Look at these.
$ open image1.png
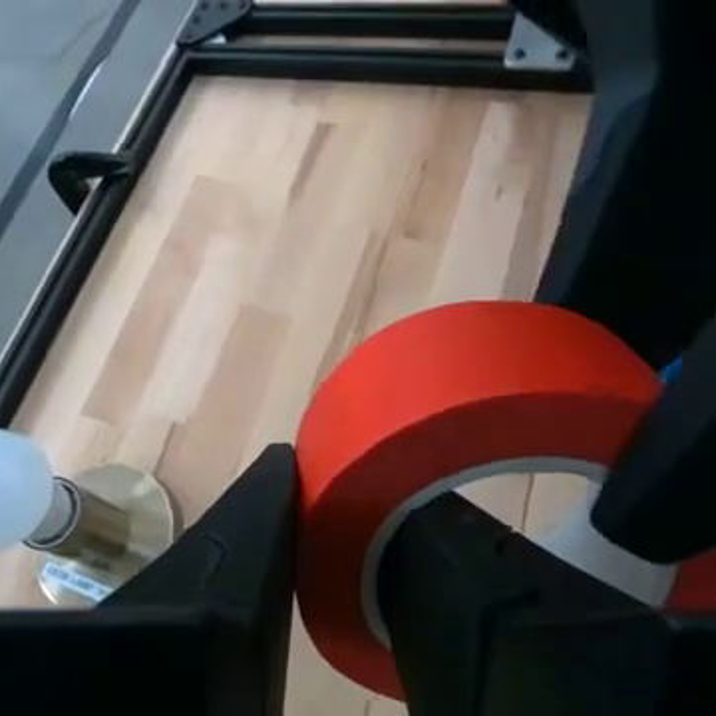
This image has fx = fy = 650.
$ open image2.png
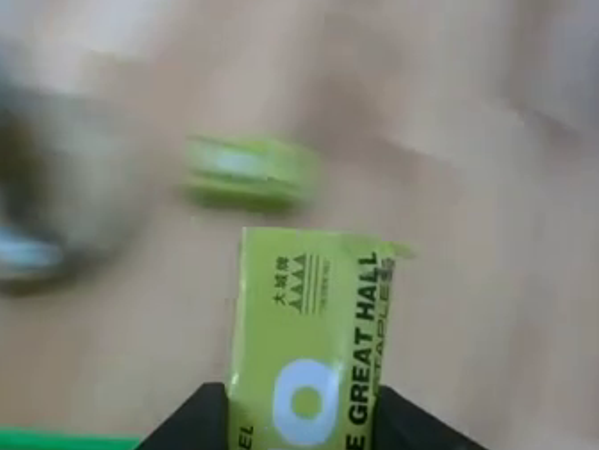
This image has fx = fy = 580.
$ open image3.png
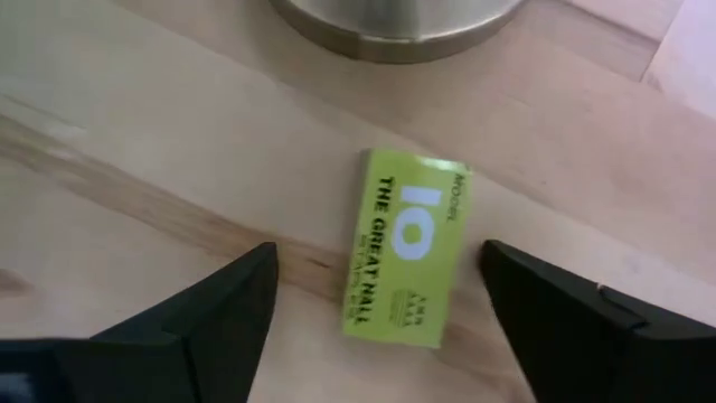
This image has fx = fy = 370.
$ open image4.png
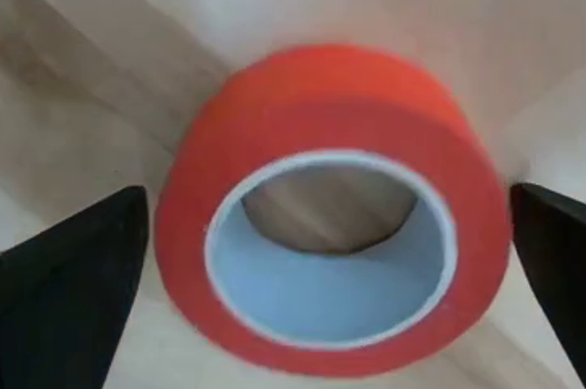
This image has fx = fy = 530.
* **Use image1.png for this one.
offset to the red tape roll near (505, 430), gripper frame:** 1.8 centimetres right, 2.1 centimetres up, 2.5 centimetres back
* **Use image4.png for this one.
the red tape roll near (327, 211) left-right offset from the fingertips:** 0.3 centimetres left
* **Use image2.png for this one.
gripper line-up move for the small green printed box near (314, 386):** 0.2 centimetres right, 1.1 centimetres up
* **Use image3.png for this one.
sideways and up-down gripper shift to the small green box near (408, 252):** 0.3 centimetres right, 0.9 centimetres up
